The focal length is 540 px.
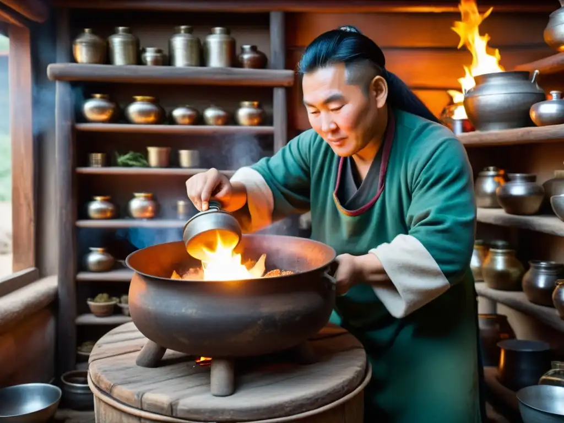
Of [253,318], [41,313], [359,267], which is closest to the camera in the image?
[253,318]

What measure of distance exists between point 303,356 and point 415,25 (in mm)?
3175

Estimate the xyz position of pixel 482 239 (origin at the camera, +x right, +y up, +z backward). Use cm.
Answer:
(143, -20, -387)

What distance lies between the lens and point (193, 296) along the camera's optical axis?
4.05ft

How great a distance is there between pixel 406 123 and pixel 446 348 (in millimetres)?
721

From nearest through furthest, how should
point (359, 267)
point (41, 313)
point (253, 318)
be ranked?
point (253, 318), point (359, 267), point (41, 313)

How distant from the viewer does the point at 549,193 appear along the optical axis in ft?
9.92

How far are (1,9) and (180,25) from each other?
1243 mm

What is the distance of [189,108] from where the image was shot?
3.70 m

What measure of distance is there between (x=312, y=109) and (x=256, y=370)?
76 cm

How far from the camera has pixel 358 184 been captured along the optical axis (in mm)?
1817

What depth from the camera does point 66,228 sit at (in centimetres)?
363

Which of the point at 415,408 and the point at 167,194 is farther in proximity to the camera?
the point at 167,194

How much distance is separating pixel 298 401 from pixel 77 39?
10.2ft

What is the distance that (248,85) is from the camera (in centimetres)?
375

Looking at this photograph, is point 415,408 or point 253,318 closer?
point 253,318

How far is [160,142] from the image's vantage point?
13.3ft

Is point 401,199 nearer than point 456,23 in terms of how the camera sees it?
Yes

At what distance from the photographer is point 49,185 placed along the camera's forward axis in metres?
3.84

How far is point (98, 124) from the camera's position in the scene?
11.9 ft

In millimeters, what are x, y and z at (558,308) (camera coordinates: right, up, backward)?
(1300, -454, -2545)

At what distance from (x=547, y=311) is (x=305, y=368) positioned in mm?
1813

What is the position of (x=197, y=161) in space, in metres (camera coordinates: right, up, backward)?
(-0.59, 0.35, -3.77)
